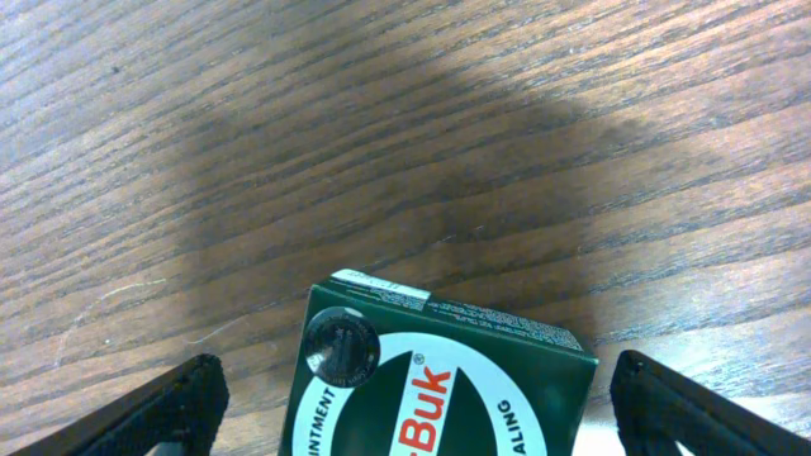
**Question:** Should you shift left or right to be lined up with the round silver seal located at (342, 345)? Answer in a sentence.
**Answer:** To bring the tool in line with the round silver seal located at (342, 345), nudge it left.

